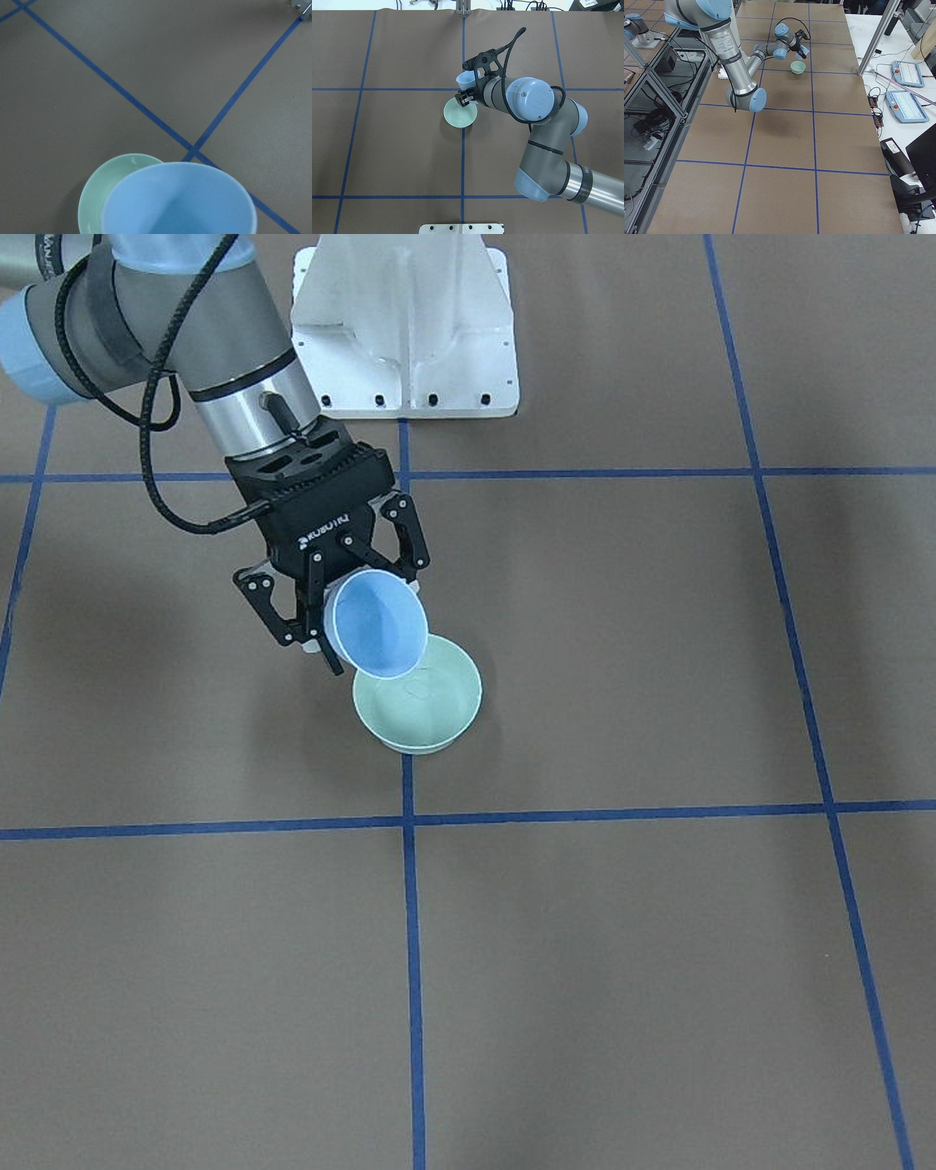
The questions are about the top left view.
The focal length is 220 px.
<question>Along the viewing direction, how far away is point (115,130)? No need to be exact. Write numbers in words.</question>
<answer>Thirty-six centimetres</answer>
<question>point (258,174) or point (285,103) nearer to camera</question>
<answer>Point (258,174)</answer>
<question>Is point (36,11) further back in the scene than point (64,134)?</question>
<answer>Yes</answer>
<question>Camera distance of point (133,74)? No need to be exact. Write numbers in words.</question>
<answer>Forty-one centimetres</answer>
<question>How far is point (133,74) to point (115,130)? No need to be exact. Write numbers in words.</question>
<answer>Eleven centimetres</answer>
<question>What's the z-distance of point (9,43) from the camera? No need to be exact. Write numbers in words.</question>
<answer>Forty-one centimetres</answer>
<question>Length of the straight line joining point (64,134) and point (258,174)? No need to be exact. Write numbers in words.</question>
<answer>Thirty centimetres</answer>
